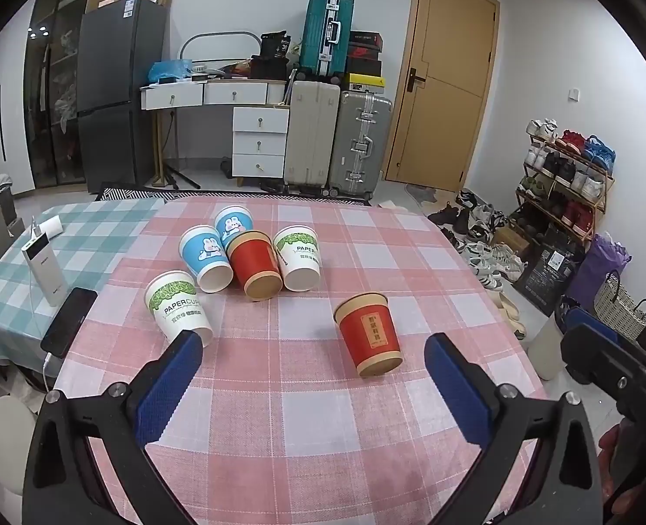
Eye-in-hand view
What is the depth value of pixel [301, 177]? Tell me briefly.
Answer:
Around 2.01 m.
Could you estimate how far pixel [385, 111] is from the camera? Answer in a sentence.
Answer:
The camera is 1.72 m from pixel [385, 111].
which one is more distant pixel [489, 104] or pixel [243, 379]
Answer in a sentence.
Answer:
The farther one is pixel [489, 104].
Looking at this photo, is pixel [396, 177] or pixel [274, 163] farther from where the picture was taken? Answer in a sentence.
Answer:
Pixel [396, 177] is the farther one.
